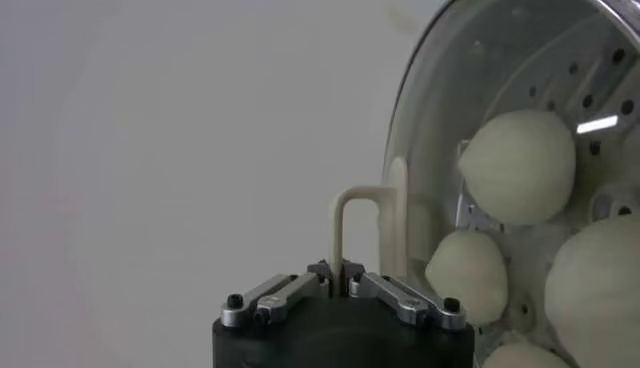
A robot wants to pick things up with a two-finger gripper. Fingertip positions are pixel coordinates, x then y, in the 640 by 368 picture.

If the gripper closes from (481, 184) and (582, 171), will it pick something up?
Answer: Yes

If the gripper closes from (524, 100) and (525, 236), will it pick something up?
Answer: Yes

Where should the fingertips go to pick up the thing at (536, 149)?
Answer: [[515, 105], [528, 236]]

